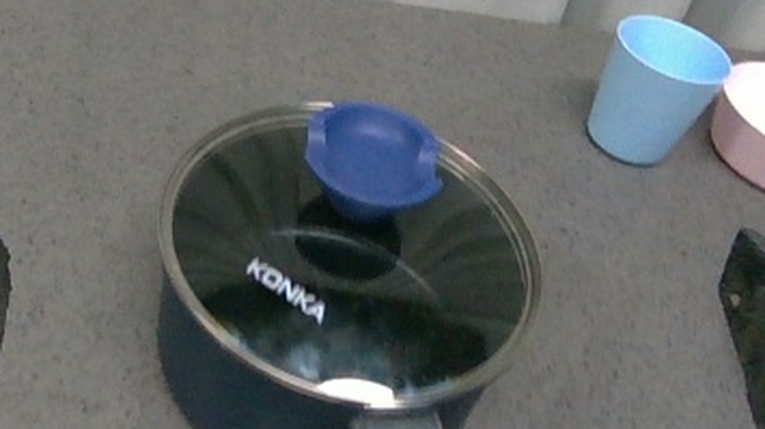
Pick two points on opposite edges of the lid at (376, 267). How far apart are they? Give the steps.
Physical size ≈ 16.1 cm
Edges: (165, 199), (528, 316)
Apparent size = √((528 − 165)² + (316 − 199)²) = 381 px
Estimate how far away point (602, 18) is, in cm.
75.7
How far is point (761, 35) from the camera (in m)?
0.754
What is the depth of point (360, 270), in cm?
36.3
